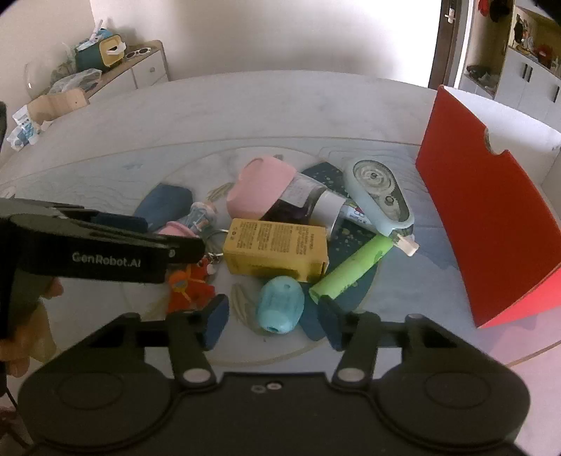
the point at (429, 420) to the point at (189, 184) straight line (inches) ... 10.3
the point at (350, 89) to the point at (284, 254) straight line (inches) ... 13.5
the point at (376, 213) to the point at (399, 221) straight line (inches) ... 0.7
